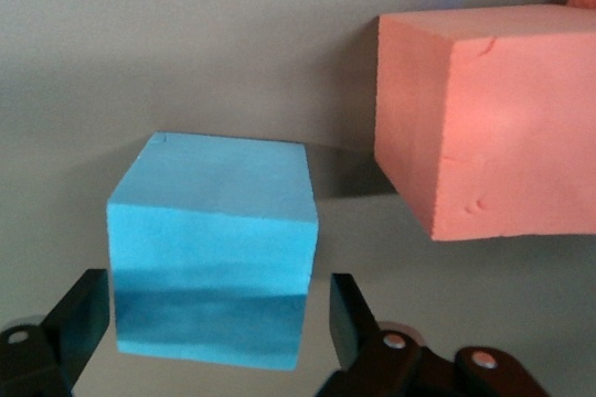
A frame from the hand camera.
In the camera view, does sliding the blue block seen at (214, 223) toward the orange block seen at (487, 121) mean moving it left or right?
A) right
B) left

A

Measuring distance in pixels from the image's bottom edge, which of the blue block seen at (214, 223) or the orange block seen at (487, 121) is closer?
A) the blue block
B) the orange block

A

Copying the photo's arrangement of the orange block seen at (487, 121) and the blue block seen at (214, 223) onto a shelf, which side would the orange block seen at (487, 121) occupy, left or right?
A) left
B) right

B

